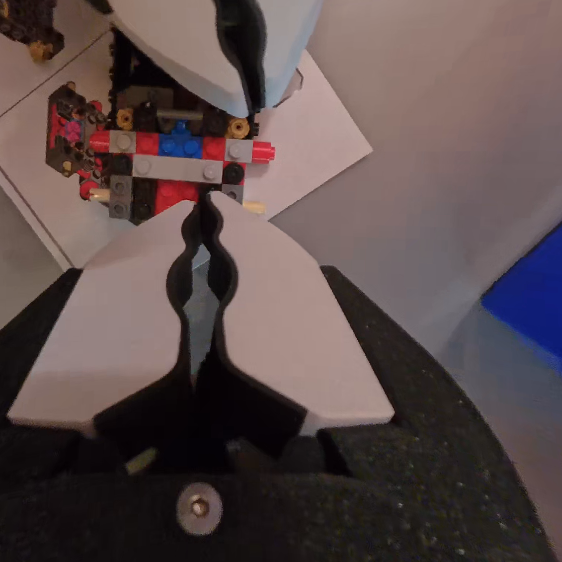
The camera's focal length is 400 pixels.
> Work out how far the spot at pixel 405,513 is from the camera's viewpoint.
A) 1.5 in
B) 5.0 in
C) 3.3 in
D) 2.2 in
D)
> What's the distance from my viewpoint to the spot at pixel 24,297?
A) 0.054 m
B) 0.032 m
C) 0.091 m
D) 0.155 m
D)
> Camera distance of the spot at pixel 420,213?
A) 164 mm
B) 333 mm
A)
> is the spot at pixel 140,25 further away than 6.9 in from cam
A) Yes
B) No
B)
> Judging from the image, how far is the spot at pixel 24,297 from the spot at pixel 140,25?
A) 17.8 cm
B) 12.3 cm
B)
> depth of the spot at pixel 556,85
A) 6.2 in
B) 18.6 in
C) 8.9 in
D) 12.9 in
A)
